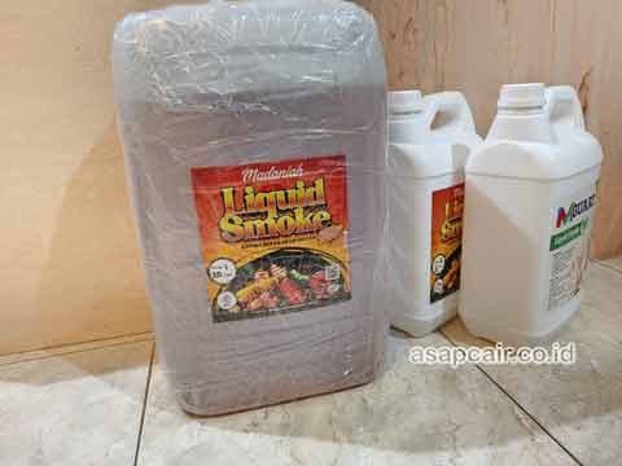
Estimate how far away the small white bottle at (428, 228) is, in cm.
59.5
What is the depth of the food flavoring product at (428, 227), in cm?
59.5
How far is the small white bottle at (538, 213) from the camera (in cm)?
56.3
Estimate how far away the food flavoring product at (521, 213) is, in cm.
56.3
